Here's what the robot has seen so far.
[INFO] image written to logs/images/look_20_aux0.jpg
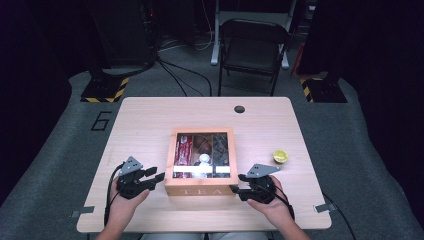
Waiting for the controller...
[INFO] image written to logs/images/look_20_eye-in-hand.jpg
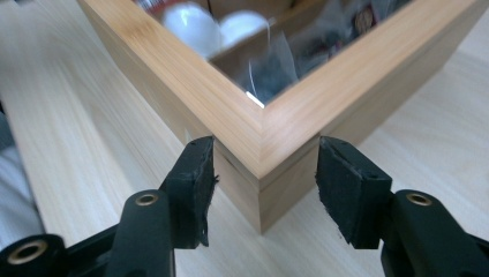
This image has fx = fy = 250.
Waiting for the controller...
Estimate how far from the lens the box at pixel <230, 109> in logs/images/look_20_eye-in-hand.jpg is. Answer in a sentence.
It's about 108 mm away.
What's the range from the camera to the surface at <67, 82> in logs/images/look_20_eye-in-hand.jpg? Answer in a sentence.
That's 257 mm.
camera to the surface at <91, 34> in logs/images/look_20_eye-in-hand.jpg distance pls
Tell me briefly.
Around 304 mm.
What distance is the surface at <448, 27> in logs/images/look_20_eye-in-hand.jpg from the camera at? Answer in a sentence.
The surface at <448, 27> in logs/images/look_20_eye-in-hand.jpg sits about 138 mm away.
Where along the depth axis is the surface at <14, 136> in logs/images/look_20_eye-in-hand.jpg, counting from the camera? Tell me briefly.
Depth: 221 mm.
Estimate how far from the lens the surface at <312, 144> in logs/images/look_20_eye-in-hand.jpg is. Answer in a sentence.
I'd estimate 97 mm.
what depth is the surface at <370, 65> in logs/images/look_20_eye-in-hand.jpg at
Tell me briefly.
About 117 mm.
